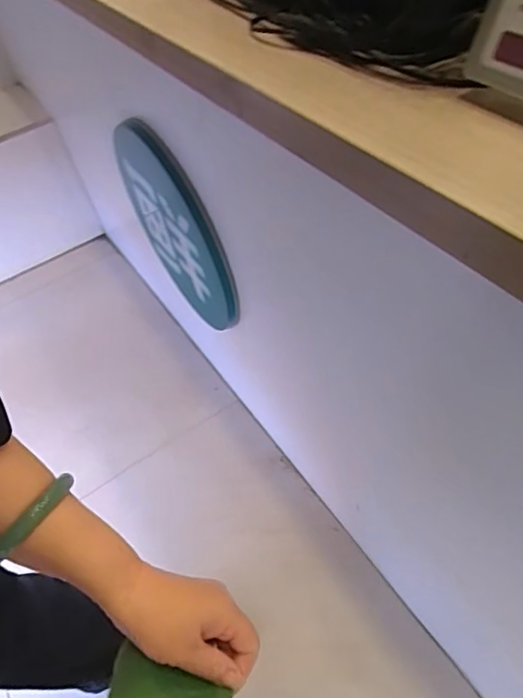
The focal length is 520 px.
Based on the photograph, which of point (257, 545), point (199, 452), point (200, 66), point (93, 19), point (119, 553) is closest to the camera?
point (119, 553)

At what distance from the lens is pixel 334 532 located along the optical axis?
1023 mm

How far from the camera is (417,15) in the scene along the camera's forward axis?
0.338 m

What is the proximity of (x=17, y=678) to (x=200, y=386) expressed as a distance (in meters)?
0.714

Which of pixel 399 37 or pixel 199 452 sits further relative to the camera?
pixel 199 452

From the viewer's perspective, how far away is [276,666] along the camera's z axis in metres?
0.921

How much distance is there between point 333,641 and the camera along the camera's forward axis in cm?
93.5

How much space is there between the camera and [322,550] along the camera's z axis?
1027 mm

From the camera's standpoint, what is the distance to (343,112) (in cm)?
35.5

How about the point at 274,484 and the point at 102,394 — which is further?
the point at 102,394

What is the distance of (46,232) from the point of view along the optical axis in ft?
5.158

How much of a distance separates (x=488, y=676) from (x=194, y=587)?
733 mm

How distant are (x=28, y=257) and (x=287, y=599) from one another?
3.974 feet

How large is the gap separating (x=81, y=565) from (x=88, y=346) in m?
1.136

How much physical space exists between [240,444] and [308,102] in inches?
35.78

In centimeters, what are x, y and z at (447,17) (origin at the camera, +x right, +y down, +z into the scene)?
(12.1, -21.6, 33.9)

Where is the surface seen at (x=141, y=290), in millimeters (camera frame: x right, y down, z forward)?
(-347, -167, 1522)

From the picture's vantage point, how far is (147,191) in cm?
91.8

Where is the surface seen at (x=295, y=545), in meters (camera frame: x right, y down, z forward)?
(0.069, 0.400, 1.036)

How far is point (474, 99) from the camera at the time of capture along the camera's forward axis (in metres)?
0.334

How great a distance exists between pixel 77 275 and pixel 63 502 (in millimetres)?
1340

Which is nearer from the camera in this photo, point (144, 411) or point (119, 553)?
point (119, 553)

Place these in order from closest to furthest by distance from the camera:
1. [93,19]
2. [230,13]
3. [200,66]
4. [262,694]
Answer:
1. [200,66]
2. [230,13]
3. [93,19]
4. [262,694]
